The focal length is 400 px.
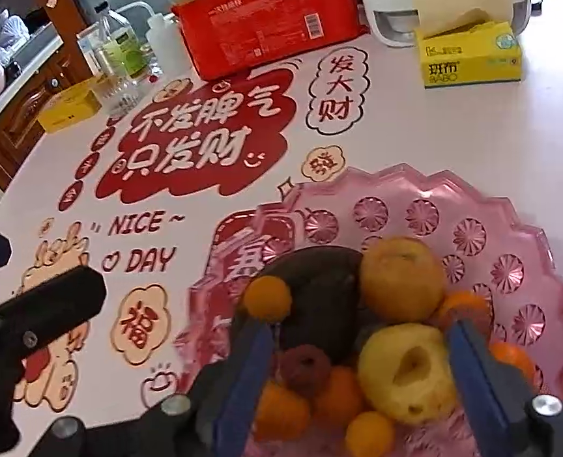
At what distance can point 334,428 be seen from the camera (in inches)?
10.10

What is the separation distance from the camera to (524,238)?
241 millimetres

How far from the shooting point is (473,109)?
1.381 feet

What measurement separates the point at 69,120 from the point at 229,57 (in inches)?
17.22

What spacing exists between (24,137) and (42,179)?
42.13 inches

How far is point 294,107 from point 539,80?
338 millimetres

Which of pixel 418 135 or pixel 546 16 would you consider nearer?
pixel 418 135

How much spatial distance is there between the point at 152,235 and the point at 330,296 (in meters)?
0.28

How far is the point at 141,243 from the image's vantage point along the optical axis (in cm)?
47.0

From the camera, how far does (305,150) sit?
469mm

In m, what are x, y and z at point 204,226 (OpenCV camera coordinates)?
(-0.088, -0.002, 0.449)

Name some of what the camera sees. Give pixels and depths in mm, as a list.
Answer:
- wrinkled red fruit (305,368): 240 mm

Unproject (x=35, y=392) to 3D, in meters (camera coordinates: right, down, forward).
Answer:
(-0.313, 0.195, 0.392)

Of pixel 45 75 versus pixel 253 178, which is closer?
pixel 253 178

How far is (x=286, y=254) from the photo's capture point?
31.2cm

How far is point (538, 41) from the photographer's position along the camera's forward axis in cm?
46.5

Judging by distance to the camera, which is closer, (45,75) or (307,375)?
(307,375)

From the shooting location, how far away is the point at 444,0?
410 millimetres
